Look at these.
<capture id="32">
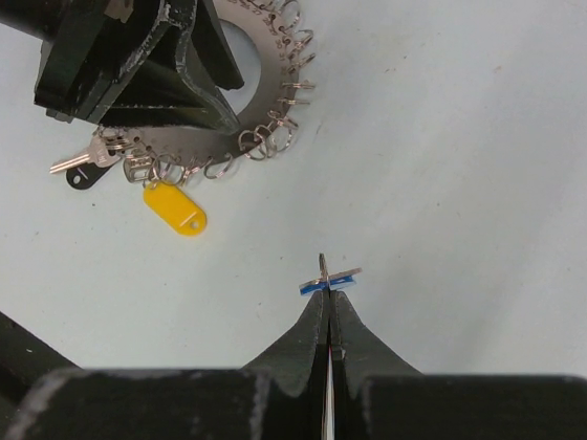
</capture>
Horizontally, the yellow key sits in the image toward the left.
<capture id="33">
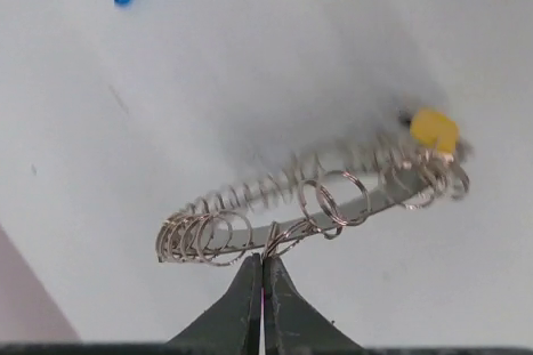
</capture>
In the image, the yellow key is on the right.
